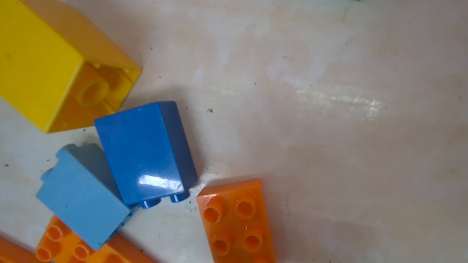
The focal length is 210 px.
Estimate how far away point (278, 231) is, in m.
0.115
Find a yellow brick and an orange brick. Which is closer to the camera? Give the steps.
Yellow brick: at (31, 46), depth ≈ 7.0 cm
Orange brick: at (231, 205), depth ≈ 10.1 cm
Comparison: 7.0 < 10.1
Closer: yellow brick
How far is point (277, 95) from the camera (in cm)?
9.7
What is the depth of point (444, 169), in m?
0.098
